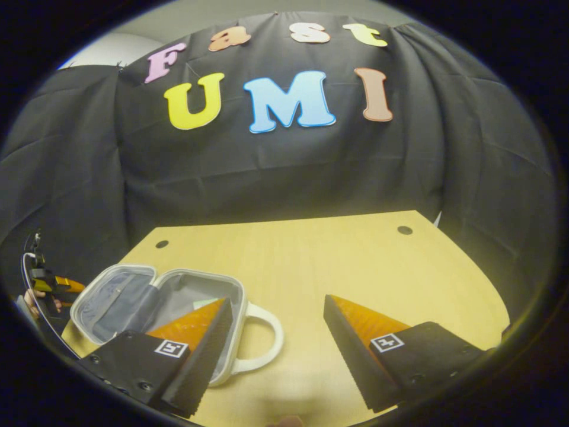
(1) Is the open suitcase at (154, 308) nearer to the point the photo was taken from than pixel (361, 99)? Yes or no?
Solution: yes
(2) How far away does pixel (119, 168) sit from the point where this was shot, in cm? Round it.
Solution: Looks like 69 cm.
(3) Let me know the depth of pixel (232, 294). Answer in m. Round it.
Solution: It's about 0.35 m away.
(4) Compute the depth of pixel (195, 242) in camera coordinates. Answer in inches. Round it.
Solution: Its depth is about 23 in.
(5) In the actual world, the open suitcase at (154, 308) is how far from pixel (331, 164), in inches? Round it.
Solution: Best guess: 31 in.
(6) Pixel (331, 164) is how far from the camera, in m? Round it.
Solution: Approximately 0.72 m.
